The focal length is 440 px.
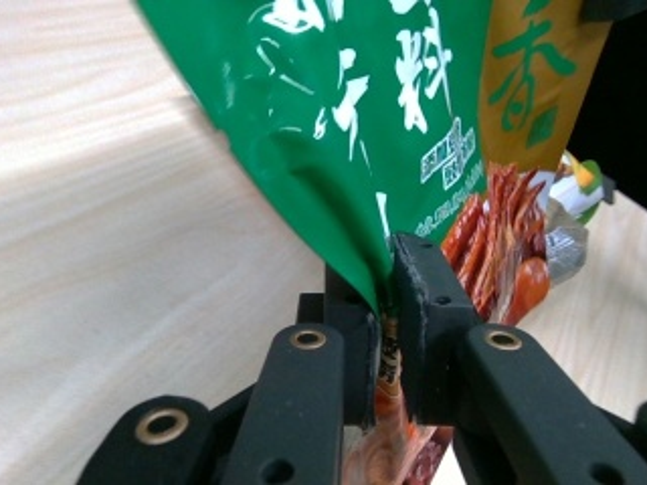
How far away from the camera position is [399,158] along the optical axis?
10.1 centimetres

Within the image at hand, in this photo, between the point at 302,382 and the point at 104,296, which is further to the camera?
the point at 104,296

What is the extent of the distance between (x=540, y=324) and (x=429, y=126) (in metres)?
0.176

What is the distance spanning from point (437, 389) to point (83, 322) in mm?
133

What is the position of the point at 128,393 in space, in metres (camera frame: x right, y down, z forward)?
(-0.065, 0.051, 0.149)

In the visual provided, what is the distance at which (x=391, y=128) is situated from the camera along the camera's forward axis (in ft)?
0.314

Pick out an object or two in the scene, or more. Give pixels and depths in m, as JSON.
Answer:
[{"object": "pouch", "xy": [356, 152], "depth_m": 0.088}]

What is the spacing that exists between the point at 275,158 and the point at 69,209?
0.151m

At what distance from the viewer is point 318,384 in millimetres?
62

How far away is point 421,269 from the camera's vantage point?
0.089 m

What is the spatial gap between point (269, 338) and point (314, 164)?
0.116 m

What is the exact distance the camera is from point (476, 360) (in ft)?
0.220

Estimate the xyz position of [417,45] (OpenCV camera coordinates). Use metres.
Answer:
(0.021, -0.044, 0.096)

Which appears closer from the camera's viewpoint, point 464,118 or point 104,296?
point 464,118

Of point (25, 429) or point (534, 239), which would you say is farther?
point (534, 239)

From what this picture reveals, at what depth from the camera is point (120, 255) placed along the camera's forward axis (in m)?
0.182

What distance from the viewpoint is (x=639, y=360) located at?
0.247m

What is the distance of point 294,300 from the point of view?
19.6 centimetres
